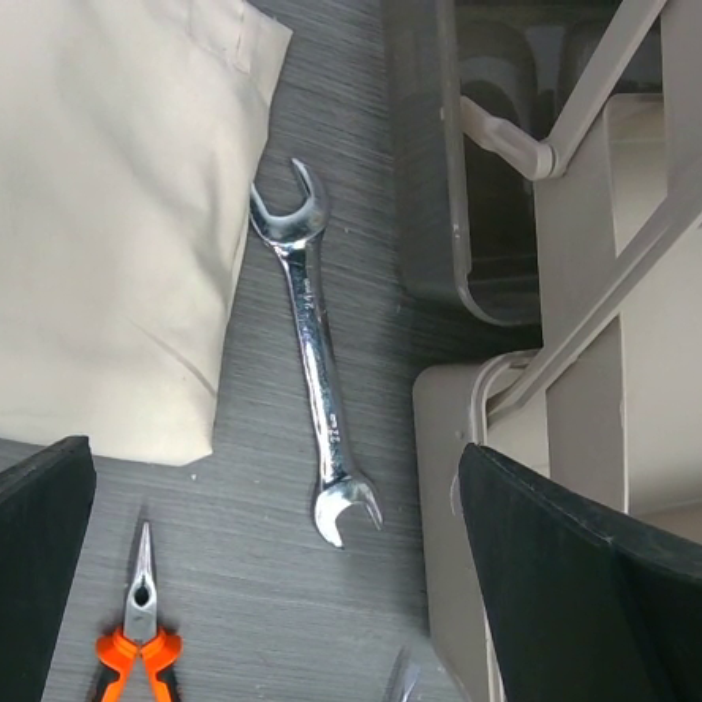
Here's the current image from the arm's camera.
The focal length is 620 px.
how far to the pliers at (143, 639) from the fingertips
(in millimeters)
That's about 242 mm.
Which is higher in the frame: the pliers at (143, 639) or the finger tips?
The finger tips are higher in the frame.
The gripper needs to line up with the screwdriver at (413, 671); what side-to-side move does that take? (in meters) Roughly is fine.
Should be 0.08 m to the right.
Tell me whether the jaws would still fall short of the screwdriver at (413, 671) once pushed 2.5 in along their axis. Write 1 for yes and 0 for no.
0
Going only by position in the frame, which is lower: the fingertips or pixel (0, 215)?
The fingertips are lower in the frame.
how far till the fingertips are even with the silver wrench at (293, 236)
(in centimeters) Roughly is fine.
It's 20 cm.
